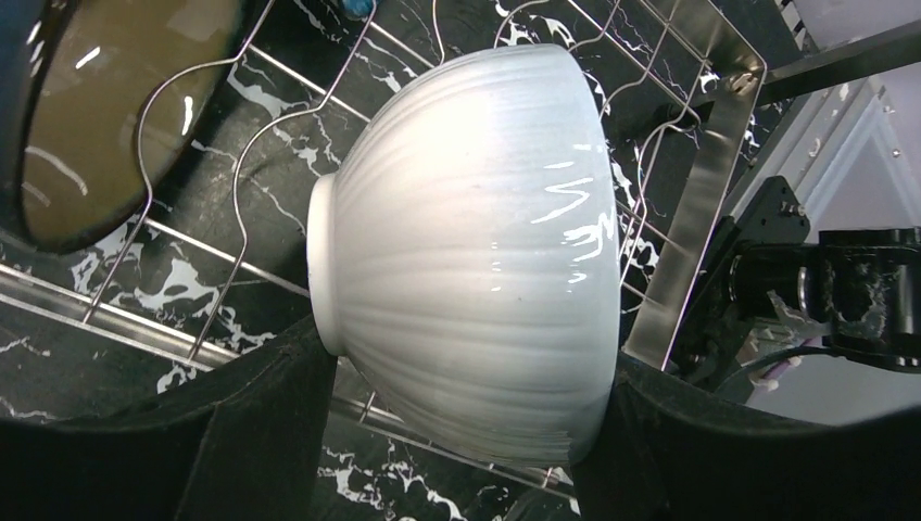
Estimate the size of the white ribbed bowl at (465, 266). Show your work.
True span ≈ 8.9 cm
Edge pixels: (448, 63), (478, 457)
Span in pixels = √((478 − 448)² + (457 − 63)²) = 395 px
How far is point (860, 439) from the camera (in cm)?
4.1
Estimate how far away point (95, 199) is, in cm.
14.4
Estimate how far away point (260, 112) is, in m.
0.238
